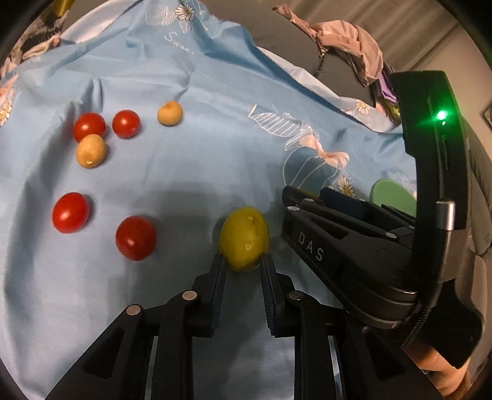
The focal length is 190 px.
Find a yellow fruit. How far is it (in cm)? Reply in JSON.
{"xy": [243, 241], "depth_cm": 11.9}
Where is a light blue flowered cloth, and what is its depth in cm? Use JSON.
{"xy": [255, 131], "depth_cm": 21.4}
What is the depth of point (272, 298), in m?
0.079
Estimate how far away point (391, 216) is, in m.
0.109
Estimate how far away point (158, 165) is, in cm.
14.8
